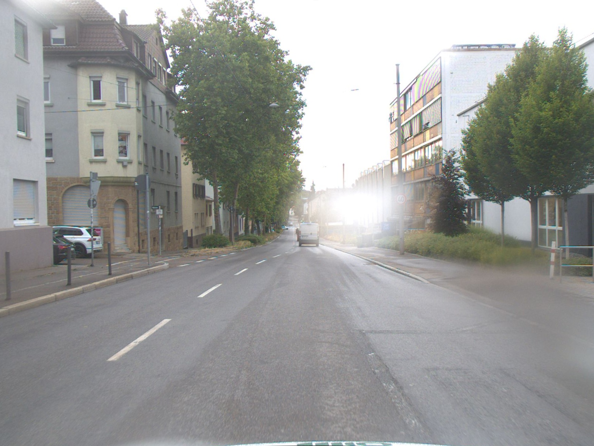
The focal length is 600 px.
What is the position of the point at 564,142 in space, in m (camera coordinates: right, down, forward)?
(8.39, -2.40, 18.54)

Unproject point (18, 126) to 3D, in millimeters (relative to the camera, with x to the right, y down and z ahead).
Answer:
(-10332, -3411, 22490)

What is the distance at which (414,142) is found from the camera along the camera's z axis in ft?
210

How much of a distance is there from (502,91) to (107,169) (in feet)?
78.3

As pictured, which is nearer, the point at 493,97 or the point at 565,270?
the point at 565,270

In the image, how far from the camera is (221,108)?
117 feet

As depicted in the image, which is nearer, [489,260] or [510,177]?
[489,260]

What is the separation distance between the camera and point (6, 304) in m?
11.5

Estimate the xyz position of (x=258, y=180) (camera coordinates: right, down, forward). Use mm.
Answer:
(-3830, -3980, 59261)

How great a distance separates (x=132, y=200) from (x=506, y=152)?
2436 centimetres

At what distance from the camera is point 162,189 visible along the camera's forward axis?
154ft

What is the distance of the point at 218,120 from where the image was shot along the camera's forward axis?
35.9 meters

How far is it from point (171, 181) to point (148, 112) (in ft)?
28.5

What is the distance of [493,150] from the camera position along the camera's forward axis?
22.0 metres

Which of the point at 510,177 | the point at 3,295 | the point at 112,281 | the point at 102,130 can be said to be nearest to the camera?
the point at 3,295

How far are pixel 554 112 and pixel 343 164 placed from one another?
151ft

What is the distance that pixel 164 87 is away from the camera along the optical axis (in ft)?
156

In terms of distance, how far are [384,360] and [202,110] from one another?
35547 millimetres

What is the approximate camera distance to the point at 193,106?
120ft

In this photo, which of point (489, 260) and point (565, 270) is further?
point (489, 260)

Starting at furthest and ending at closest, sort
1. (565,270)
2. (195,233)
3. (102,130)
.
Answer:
(195,233) → (102,130) → (565,270)

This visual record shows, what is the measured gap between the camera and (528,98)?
19.2 m

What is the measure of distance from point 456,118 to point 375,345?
153 feet
